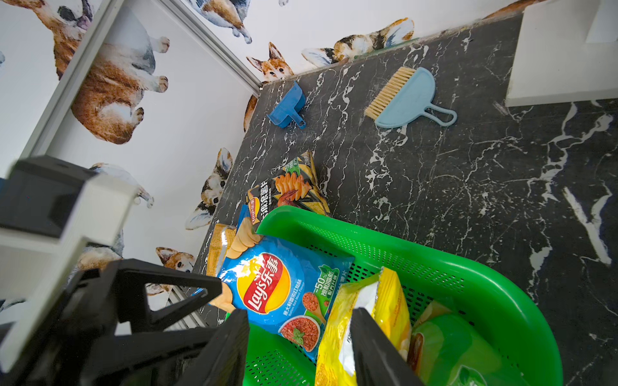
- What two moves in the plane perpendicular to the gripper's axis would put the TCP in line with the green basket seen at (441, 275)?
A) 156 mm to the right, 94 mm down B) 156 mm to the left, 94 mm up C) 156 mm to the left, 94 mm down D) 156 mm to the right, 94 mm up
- A
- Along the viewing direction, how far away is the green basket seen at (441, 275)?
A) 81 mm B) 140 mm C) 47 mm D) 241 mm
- D
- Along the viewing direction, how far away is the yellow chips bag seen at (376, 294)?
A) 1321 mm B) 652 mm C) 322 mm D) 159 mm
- D
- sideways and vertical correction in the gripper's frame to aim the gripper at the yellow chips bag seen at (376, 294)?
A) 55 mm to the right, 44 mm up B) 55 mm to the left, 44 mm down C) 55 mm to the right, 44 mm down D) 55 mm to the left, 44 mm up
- C
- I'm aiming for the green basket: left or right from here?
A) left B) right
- B
